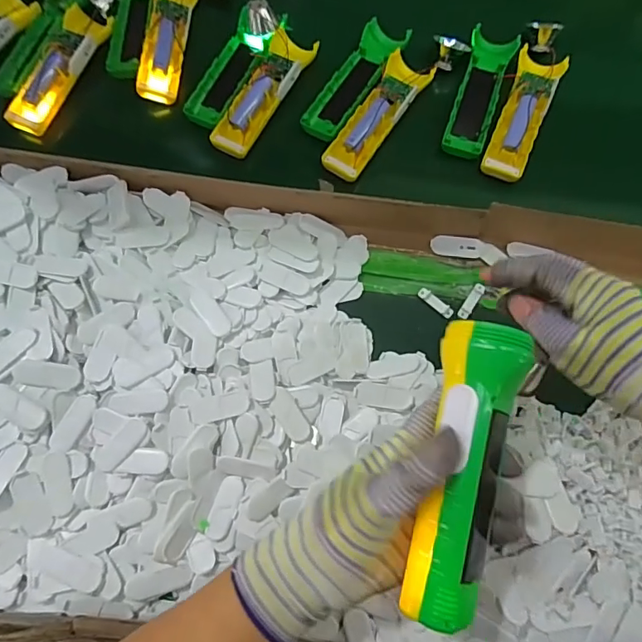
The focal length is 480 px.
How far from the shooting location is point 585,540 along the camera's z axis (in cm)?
36.8

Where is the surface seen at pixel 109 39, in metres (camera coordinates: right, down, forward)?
(-0.242, -0.322, 0.554)

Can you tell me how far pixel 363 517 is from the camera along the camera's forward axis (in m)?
0.246

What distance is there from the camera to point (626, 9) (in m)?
0.754

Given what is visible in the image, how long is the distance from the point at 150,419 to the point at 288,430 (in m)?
0.110

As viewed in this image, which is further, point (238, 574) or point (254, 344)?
point (254, 344)

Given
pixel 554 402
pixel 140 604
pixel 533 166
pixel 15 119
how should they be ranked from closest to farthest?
pixel 140 604 < pixel 554 402 < pixel 15 119 < pixel 533 166

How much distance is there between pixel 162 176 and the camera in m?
0.461

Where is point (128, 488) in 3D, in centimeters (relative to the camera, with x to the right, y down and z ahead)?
(-15.1, 13.2, 38.2)

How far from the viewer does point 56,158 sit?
45.6 cm

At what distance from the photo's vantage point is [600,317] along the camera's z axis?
0.954 ft

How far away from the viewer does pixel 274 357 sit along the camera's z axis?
0.416 meters

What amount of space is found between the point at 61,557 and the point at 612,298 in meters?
0.424

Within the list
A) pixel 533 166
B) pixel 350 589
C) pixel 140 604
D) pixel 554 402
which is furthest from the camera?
pixel 533 166

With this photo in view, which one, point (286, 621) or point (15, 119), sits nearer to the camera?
point (286, 621)

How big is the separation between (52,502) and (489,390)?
33.2 cm

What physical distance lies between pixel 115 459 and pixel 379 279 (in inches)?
10.90

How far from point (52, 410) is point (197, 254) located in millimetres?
177

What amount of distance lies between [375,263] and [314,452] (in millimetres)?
187

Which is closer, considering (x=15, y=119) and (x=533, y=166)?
(x=15, y=119)

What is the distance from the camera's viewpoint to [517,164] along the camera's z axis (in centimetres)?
50.7

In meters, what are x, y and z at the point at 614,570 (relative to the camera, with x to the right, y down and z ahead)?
(0.219, 0.186, 0.362)

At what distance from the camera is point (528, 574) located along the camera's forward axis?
1.175ft
